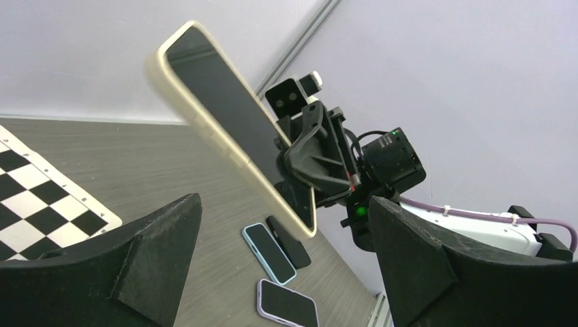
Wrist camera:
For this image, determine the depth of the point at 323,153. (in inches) 11.1 in.
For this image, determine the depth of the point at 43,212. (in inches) 16.6 in.
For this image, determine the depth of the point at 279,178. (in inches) 7.7 in.
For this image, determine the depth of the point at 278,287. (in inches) 24.0 in.
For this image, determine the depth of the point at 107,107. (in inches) 25.0 in.
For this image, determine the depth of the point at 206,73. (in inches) 6.4 in.
